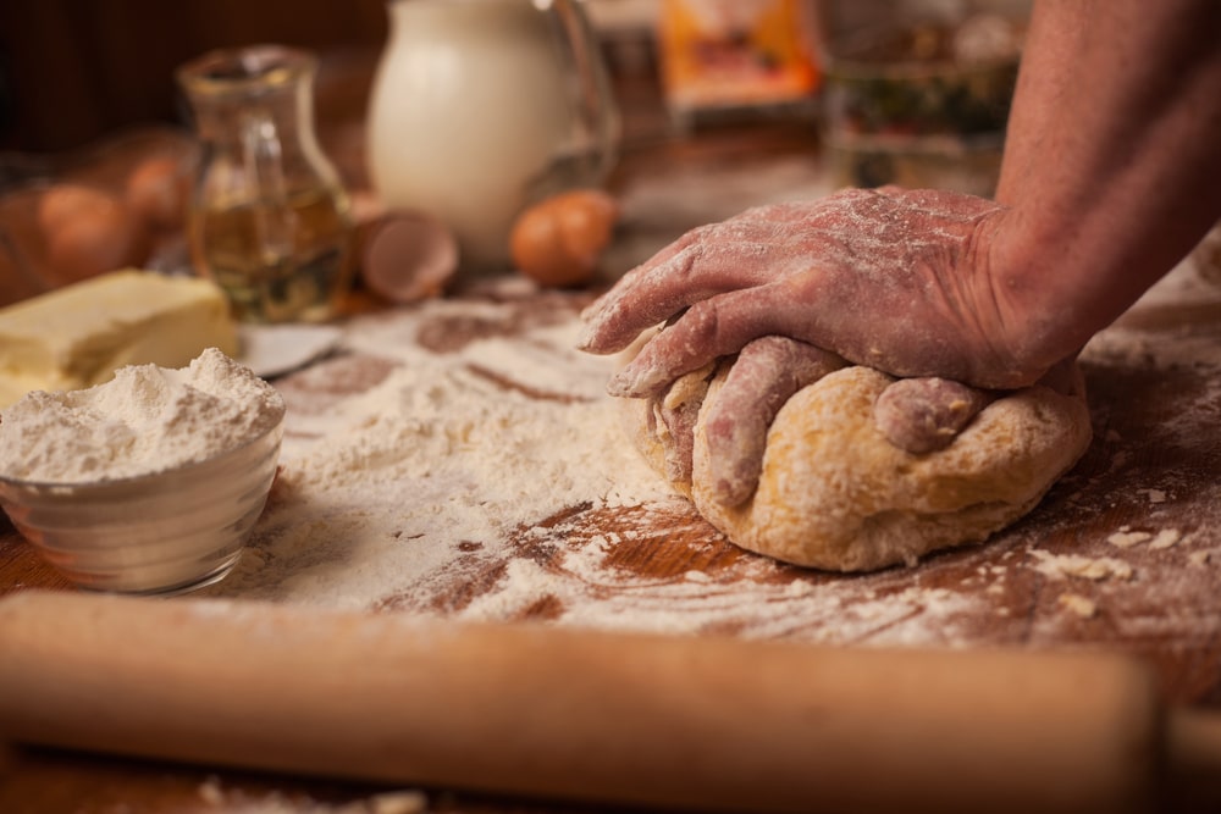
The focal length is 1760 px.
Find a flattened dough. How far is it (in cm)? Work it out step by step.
Position in the image: (879, 479)
Endpoints: (674, 486), (1077, 460)
Apparent size = √((1077 - 674)² + (486 - 460)²) = 404 px
Real size ≈ 13.9 cm
Depth = focal length · real size / apparent size = 1760 · 13.9 / 404 = 60.6 cm
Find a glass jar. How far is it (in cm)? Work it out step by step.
Position in the image: (265, 187)
Endpoints: (238, 50), (292, 321)
Apparent size = √((292 - 238)² + (321 - 50)²) = 276 px
Real size ≈ 14.1 cm
Depth = focal length · real size / apparent size = 1760 · 14.1 / 276 = 89.9 cm
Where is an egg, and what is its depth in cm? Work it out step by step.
Position in the image: (563, 237)
Endpoints: (519, 269), (614, 200)
Apparent size = √((614 - 519)² + (269 - 200)²) = 117 px
Real size ≈ 6.2 cm
Depth = focal length · real size / apparent size = 1760 · 6.2 / 117 = 93.3 cm
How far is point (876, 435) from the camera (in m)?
0.603
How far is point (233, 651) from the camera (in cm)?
53.3
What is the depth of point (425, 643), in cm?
52.8
